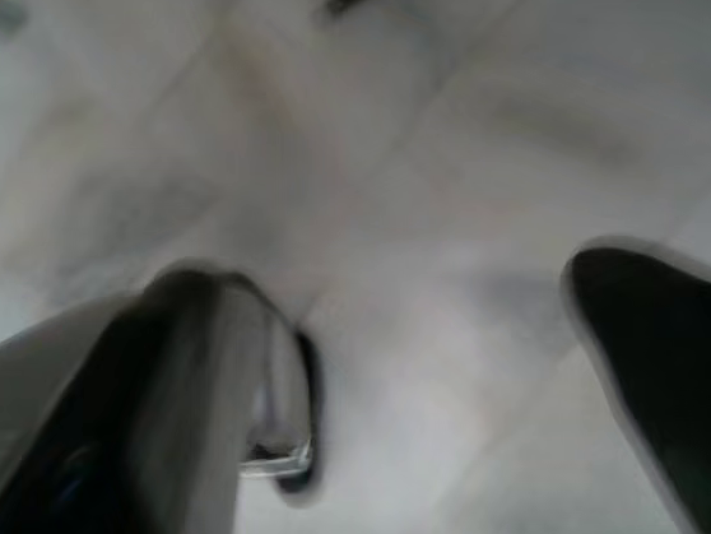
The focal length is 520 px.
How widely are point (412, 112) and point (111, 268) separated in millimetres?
419

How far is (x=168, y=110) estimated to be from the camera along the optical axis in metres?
0.653

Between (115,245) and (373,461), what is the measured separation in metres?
0.417

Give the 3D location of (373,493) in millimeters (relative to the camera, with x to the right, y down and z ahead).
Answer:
(21, 264, 594)

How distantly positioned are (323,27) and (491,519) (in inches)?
23.86

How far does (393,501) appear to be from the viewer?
591 mm

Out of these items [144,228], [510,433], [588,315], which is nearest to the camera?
[588,315]

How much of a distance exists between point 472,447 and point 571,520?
0.136 m

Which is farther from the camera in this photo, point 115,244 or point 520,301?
point 115,244

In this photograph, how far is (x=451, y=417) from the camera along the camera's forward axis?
58.4 cm

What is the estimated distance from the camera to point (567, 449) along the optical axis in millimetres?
572

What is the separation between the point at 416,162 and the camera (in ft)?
1.989

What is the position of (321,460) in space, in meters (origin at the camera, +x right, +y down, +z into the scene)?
(-0.040, 0.228, 0.600)

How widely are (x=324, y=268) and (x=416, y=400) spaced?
0.187 m

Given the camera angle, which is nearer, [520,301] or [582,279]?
[582,279]

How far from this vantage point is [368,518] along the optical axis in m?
0.594

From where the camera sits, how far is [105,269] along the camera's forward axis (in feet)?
2.110

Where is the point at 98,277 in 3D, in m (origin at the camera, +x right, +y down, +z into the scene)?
(-0.326, 0.013, 0.643)

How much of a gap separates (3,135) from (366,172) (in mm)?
545

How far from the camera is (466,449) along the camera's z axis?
58.1 centimetres

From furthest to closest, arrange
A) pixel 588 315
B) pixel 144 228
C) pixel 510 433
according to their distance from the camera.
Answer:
pixel 144 228
pixel 510 433
pixel 588 315

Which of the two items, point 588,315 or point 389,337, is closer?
point 588,315

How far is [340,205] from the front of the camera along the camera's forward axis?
2.006 ft
